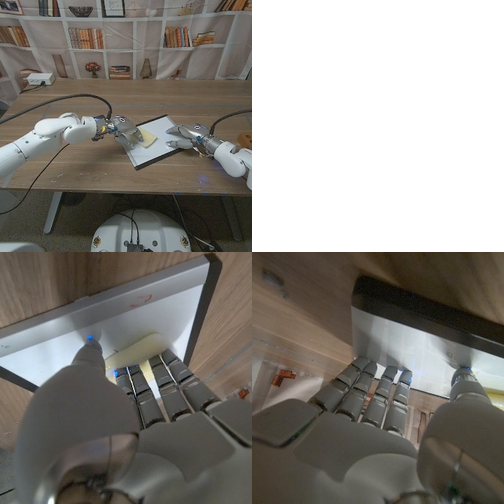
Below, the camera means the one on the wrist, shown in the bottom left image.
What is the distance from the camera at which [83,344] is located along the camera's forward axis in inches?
5.50

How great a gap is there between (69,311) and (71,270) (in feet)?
0.08

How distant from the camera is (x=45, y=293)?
0.345ft

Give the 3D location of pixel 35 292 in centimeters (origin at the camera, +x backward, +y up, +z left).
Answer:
(-10.3, 5.0, 5.6)

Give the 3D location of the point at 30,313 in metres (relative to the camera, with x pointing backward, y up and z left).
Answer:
(-0.114, 0.041, 0.066)

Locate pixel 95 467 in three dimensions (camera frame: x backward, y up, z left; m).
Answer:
(-0.045, -0.024, 0.009)

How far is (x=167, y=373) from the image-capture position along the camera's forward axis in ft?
0.39

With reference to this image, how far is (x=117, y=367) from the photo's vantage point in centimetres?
14.5

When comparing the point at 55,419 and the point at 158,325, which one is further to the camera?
the point at 158,325

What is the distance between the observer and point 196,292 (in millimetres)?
123

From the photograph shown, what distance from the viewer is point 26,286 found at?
0.10m

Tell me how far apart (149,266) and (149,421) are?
9.3 centimetres

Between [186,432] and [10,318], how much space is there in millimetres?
131

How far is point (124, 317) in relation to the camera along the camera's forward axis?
0.13 metres

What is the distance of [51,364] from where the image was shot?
0.502 feet

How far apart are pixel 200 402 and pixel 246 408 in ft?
0.08

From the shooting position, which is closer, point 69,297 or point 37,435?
point 37,435

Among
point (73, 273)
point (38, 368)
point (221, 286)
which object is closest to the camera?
point (73, 273)

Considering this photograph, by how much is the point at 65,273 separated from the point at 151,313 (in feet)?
0.22

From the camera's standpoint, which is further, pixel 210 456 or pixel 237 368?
pixel 237 368

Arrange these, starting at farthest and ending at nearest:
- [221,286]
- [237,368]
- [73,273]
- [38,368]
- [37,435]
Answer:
[237,368] > [38,368] > [221,286] > [73,273] > [37,435]

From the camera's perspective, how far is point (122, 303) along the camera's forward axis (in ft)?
0.38

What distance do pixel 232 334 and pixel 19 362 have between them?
0.779 feet
